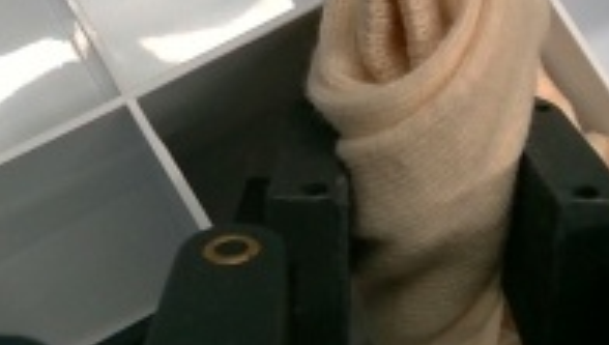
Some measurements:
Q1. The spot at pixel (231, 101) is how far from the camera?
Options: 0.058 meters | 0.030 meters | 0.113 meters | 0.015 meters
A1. 0.113 meters

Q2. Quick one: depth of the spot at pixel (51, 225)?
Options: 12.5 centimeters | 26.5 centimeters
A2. 12.5 centimeters

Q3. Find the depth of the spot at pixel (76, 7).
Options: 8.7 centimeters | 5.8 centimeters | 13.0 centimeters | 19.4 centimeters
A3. 8.7 centimeters

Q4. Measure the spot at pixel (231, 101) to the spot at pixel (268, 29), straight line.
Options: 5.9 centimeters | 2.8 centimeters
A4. 2.8 centimeters

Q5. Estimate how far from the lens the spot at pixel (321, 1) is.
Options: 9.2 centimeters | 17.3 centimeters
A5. 9.2 centimeters

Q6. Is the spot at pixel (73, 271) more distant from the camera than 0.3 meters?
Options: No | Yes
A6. No

